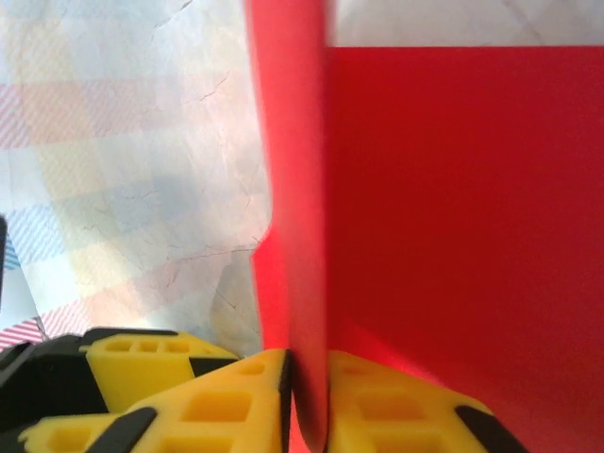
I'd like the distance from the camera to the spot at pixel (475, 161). 69mm
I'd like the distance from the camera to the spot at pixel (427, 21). 69mm
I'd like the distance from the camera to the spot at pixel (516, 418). 80mm
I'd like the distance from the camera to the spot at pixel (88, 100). 186mm
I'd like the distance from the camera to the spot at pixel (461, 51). 66mm
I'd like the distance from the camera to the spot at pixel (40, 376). 143mm
